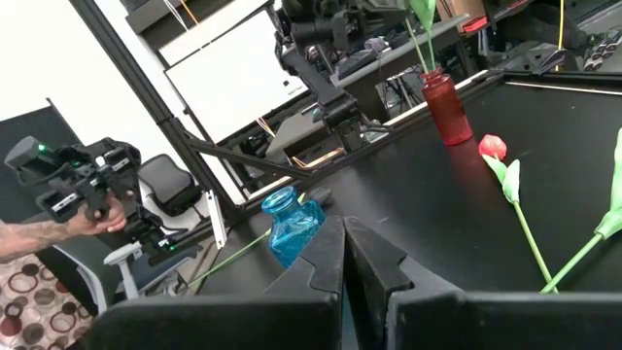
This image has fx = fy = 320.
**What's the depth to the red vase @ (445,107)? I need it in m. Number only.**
0.542

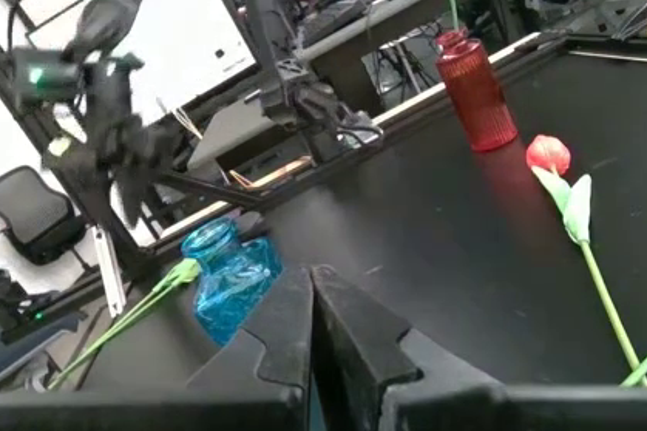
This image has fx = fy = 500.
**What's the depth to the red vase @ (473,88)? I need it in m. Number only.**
0.541

